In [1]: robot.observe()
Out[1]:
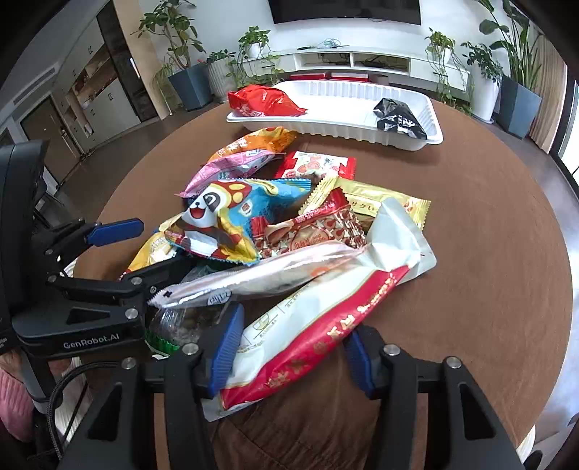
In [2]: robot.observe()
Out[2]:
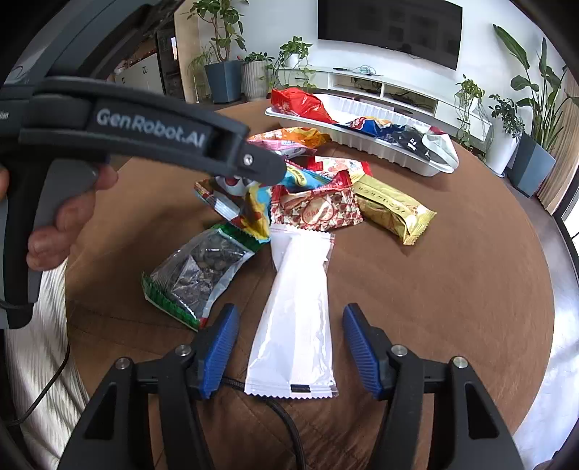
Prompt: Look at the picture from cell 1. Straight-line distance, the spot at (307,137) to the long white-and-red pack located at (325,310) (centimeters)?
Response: 24.2 cm

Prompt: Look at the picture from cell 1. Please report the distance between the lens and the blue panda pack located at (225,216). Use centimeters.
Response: 12.7 cm

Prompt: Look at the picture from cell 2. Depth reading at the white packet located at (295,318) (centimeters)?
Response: 10.3 cm

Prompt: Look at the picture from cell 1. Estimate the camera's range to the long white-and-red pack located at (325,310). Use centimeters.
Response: 10.0 cm

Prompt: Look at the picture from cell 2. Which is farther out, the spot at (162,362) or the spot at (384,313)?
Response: The spot at (384,313)

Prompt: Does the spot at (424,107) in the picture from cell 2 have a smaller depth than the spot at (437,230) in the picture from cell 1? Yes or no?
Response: No

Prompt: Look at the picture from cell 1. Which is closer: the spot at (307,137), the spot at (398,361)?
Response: The spot at (398,361)

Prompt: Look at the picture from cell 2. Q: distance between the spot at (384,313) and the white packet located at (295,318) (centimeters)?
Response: 5.7 cm

